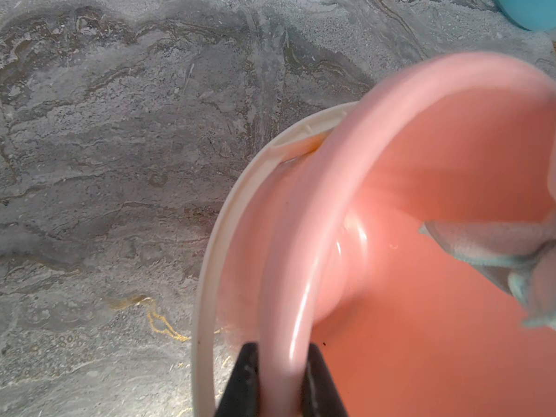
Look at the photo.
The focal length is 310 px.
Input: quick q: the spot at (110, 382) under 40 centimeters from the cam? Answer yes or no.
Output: Yes
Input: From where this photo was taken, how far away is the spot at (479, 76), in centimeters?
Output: 8.9 centimeters
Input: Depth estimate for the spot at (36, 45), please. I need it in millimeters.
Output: 223 millimeters
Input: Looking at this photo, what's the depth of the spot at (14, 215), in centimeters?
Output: 21.3 centimeters
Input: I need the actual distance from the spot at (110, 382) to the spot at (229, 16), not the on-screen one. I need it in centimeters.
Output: 28.8 centimeters
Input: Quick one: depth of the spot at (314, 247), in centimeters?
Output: 7.7 centimeters
